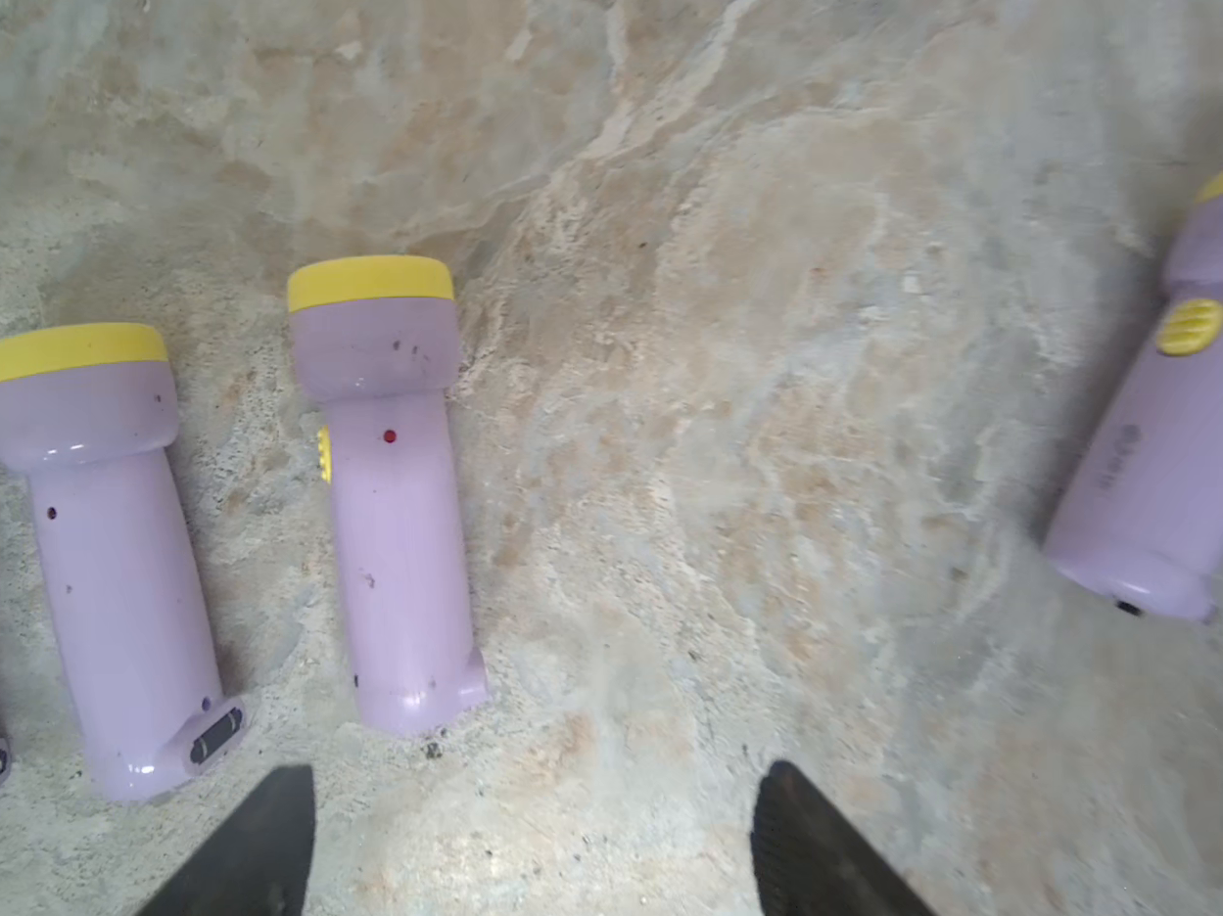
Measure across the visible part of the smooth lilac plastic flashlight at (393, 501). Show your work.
Physical size ≈ 11.7 cm
Opposite edges: (366, 256), (419, 732)
Size in pixels = √((419 − 366)² + (732 − 256)²) = 479 px
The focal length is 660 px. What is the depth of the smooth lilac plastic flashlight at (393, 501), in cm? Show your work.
Distance = focal length × physical size / size in pixels = 660 × 11.7 / 479 = 16.1 cm
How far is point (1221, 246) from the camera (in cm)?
18.8
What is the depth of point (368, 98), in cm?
20.7
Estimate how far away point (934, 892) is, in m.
0.211
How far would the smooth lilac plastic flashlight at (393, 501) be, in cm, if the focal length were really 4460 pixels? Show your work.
Distance = focal length × physical size / size in pixels = 4460 × 11.7 / 479 = 108.9 cm
